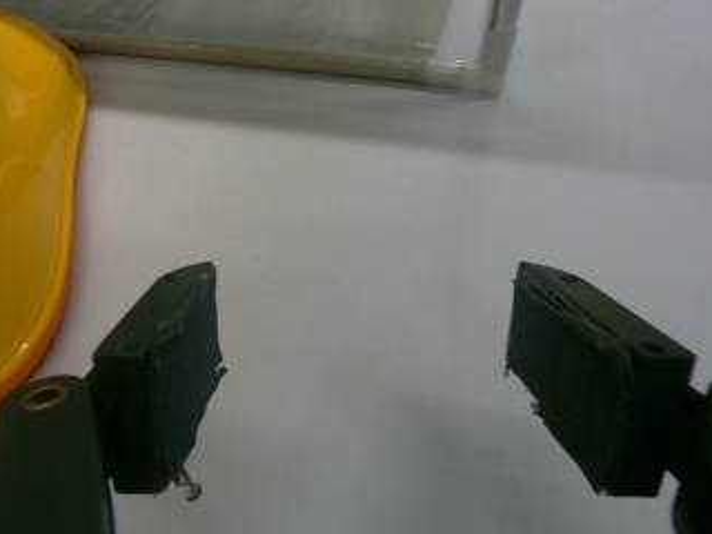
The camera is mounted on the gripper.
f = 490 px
Input: Looking at this photo, what's the depth of the spot at pixel (50, 152), in centimeters? Leave out the unit.
Output: 18.8
Input: If I'm looking through this camera, how far away is the spot at pixel (256, 125), in centimeters? Leave out the unit.
Output: 20.7
Input: What's the depth of the spot at pixel (101, 357) in this frame, in centimeters? Leave out the unit.
Output: 6.4
Input: what is distance between the spot at pixel (305, 457) and the spot at pixel (101, 357)
Answer in centimeters. Leave out the unit.
Output: 7.5
Input: Find how much deeper the spot at pixel (552, 61) is than the spot at pixel (305, 457) in this image. Answer in centimeters. Leave out the unit.
Output: 10.4
